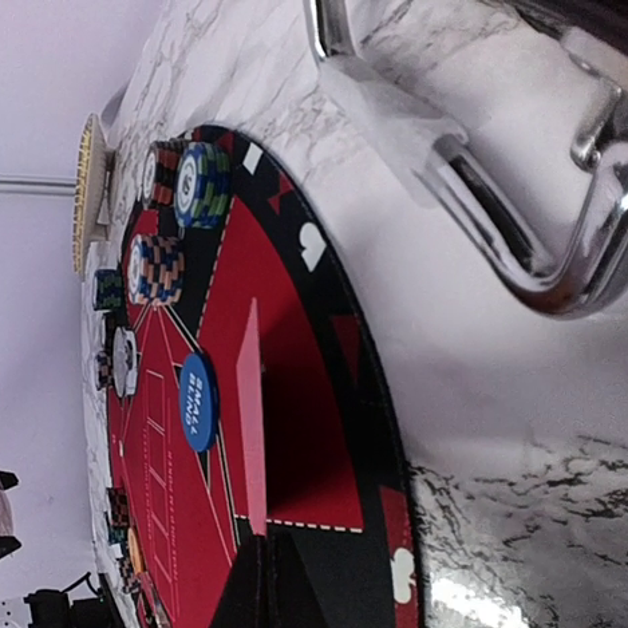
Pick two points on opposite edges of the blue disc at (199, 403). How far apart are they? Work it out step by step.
True size ≈ 4.8 cm
Edge pixels: (199, 354), (199, 451)
Size in pixels = 451 − 354 = 97 px
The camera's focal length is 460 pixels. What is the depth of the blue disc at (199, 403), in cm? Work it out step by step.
Depth = focal length × true size ÷ size in pixels = 460 × 4.8 ÷ 97 = 22.8 cm
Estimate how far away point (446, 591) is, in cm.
8.8
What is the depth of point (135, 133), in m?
0.410
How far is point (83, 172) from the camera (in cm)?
61.2
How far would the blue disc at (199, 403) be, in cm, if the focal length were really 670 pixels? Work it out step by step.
Depth = focal length × true size ÷ size in pixels = 670 × 4.8 ÷ 97 = 33.2 cm
